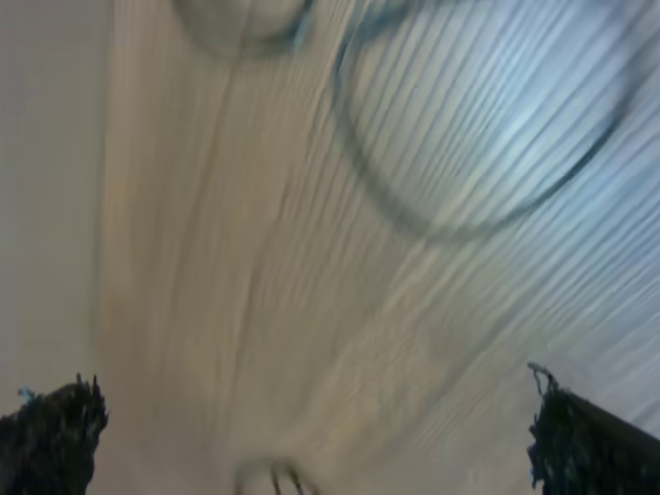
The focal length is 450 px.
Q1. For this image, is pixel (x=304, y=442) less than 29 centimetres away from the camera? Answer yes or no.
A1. No.

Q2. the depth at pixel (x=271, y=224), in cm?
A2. 39.3 centimetres.

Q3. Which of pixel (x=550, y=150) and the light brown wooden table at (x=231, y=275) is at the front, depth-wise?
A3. Pixel (x=550, y=150).

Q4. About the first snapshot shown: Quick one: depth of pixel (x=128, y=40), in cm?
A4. 42.3 centimetres.

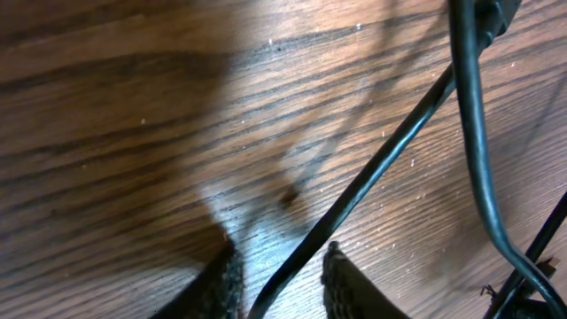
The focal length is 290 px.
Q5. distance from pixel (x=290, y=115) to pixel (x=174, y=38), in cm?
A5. 3.4 centimetres.

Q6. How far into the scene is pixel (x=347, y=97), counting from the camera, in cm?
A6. 8.3 centimetres.

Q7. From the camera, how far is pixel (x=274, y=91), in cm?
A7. 7.4 centimetres.

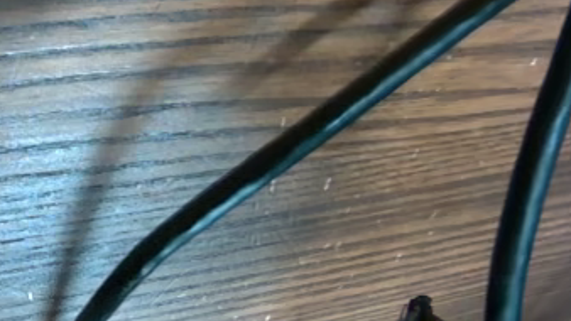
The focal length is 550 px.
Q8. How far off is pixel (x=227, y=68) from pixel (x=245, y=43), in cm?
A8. 0.5 centimetres.

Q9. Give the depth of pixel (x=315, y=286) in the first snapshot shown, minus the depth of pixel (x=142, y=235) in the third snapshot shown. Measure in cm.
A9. 27.9 centimetres.

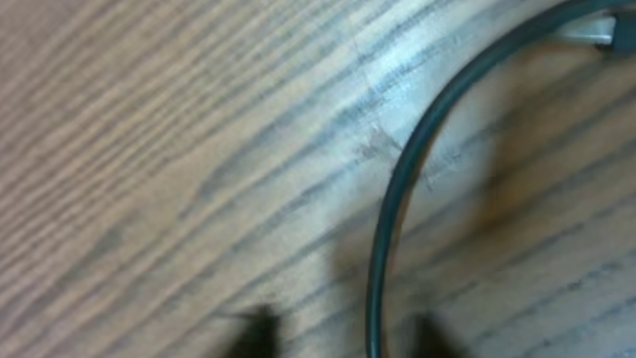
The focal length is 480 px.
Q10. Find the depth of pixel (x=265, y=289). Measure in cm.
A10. 13.4 centimetres.

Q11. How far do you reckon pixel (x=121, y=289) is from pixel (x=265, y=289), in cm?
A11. 4.8 centimetres.

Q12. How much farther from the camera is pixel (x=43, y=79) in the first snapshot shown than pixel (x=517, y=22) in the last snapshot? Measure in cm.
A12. 31.5 centimetres.

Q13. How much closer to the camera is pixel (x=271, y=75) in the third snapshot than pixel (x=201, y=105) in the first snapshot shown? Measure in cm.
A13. 29.7 centimetres.

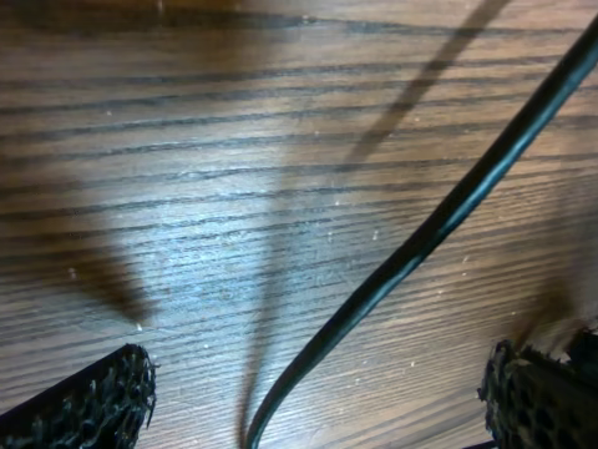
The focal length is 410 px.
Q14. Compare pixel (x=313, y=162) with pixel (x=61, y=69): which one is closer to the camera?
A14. Pixel (x=61, y=69).

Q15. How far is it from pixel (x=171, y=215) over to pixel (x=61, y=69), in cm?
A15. 3.3 centimetres.

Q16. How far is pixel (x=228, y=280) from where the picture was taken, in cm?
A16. 10.4 centimetres.

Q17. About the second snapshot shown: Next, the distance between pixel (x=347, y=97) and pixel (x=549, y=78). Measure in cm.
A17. 9.2 centimetres.

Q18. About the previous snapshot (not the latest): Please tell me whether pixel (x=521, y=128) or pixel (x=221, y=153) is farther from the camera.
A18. Pixel (x=221, y=153).

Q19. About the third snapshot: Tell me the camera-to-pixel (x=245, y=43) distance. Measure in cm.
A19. 9.0 centimetres.

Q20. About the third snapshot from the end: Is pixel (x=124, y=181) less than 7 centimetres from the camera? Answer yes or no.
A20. No.

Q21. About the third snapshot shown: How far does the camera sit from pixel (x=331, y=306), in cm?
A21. 14.9 centimetres.

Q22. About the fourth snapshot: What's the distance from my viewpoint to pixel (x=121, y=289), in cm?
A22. 15.0 centimetres.

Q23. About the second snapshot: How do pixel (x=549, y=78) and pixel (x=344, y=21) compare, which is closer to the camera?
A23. Pixel (x=344, y=21).

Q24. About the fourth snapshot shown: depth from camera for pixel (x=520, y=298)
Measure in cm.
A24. 11.1 centimetres.

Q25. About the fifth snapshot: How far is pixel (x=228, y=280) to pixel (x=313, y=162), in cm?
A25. 3.7 centimetres.

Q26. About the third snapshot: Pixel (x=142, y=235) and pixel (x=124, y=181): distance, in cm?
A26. 1.5 centimetres.

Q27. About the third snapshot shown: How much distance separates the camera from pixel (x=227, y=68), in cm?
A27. 9.2 centimetres.

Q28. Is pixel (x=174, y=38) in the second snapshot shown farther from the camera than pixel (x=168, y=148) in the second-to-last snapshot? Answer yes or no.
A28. No.

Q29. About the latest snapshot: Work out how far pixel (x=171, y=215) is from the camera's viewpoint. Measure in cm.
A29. 8.9 centimetres.

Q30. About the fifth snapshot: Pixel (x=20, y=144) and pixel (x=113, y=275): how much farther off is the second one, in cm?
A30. 2.1 centimetres.

